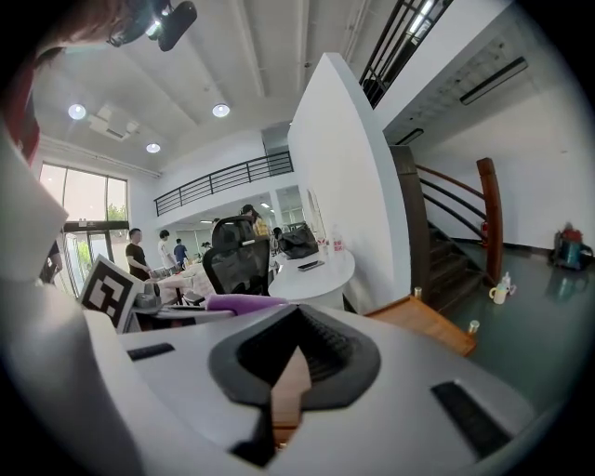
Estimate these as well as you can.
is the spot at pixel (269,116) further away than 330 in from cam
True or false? false
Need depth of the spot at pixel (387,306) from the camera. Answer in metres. 0.400 m
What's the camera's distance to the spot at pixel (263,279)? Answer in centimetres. 98.5 cm
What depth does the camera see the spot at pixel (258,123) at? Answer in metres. 4.175 m
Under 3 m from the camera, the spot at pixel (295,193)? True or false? false
